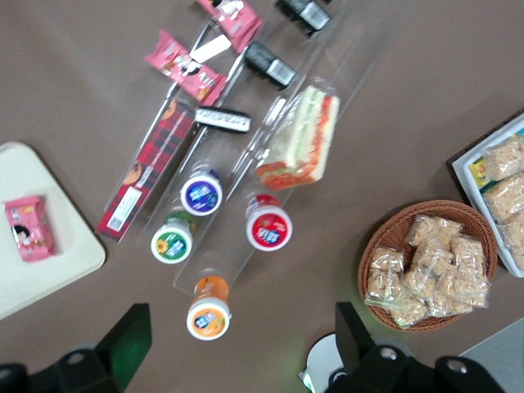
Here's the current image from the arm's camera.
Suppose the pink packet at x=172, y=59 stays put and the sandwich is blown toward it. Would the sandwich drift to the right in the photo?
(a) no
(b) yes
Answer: (a)
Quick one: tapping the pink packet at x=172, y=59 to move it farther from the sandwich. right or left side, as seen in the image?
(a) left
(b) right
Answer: (b)
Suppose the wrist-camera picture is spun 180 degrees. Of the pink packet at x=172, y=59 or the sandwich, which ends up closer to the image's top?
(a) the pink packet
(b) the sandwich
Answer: (b)
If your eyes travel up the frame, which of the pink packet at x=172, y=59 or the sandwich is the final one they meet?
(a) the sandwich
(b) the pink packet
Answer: (b)
